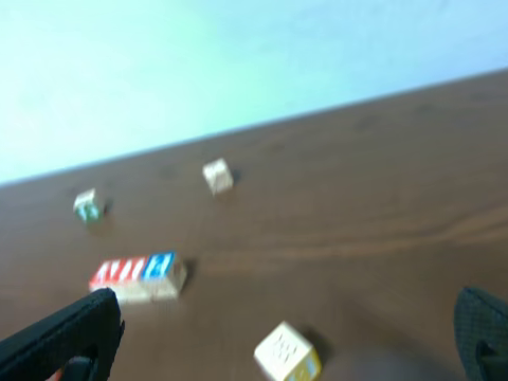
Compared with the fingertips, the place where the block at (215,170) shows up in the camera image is higher.
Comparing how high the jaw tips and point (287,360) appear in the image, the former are higher.
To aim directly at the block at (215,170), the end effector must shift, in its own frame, down.
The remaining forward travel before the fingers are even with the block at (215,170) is 35.5 cm.
